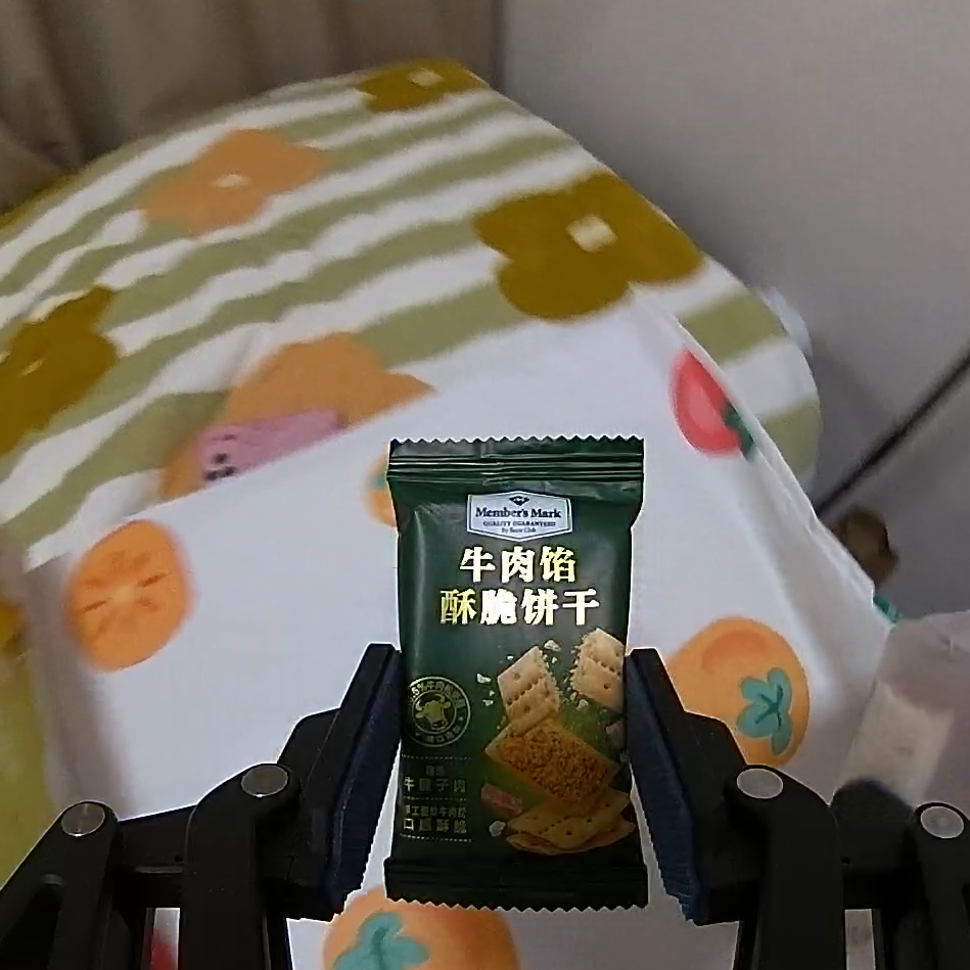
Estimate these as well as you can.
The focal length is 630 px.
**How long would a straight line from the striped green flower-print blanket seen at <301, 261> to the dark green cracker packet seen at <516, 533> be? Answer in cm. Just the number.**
68.8

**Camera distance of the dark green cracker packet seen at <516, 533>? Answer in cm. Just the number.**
12.0

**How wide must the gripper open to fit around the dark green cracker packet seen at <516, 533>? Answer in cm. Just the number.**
4.1

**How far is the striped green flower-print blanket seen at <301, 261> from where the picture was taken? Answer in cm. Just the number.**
68.4

